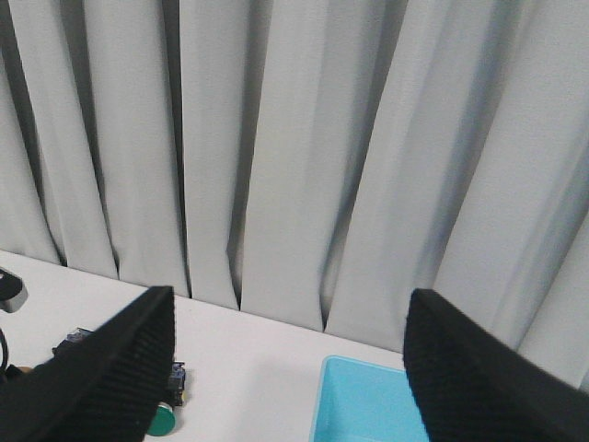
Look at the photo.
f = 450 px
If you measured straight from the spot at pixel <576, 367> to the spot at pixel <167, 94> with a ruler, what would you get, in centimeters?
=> ~59.2 centimeters
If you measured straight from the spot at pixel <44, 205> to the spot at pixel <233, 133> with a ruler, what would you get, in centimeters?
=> ~34.9 centimeters
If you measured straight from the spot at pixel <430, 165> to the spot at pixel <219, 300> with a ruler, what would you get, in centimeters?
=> ~36.4 centimeters
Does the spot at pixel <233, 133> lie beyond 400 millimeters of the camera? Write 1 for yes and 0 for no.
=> 1
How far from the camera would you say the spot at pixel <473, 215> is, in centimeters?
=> ~49.9 centimeters
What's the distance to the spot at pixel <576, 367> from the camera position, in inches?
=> ~21.9 inches
